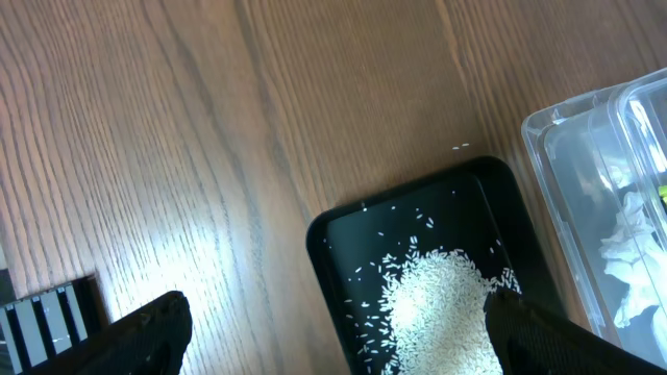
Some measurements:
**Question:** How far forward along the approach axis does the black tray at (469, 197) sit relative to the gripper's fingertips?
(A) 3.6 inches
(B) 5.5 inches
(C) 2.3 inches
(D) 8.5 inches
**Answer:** D

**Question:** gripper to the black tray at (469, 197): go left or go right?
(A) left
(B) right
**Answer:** B

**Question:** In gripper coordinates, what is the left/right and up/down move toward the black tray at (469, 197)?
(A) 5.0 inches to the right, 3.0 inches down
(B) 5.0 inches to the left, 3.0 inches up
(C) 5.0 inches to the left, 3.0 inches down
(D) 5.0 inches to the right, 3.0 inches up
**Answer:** A

